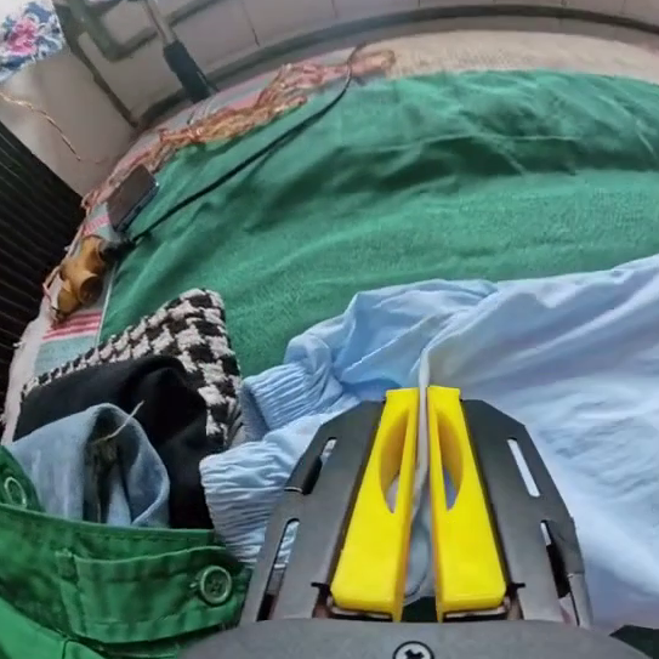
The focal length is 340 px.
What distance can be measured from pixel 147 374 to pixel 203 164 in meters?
0.48

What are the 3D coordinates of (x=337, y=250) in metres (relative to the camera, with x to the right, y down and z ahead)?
(0.008, -0.100, 0.439)

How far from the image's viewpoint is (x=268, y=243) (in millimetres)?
489

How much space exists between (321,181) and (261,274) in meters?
0.17

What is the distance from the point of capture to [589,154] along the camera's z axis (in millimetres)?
397

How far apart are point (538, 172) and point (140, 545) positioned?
0.59 metres

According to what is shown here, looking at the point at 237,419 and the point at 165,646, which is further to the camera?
the point at 237,419

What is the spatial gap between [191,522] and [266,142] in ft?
1.83

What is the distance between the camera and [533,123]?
16.87 inches

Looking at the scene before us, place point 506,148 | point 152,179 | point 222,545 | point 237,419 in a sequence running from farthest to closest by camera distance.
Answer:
point 152,179 > point 506,148 > point 237,419 > point 222,545

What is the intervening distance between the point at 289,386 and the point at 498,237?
0.975 ft

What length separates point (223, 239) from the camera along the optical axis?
0.52 metres

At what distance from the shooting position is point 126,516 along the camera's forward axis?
0.18 metres

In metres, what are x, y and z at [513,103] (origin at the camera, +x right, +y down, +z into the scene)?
(0.262, -0.382, 0.445)

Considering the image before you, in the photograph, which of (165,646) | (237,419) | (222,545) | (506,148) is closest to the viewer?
(165,646)

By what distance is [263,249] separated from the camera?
48.6 cm

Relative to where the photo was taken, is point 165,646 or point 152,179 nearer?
point 165,646

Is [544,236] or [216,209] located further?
[216,209]

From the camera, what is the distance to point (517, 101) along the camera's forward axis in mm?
445

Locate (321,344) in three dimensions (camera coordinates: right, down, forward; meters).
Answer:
(-0.007, 0.012, 0.298)

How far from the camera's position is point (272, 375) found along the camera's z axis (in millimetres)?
284

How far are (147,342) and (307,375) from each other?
0.18 meters

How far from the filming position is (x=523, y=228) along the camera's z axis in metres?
0.37
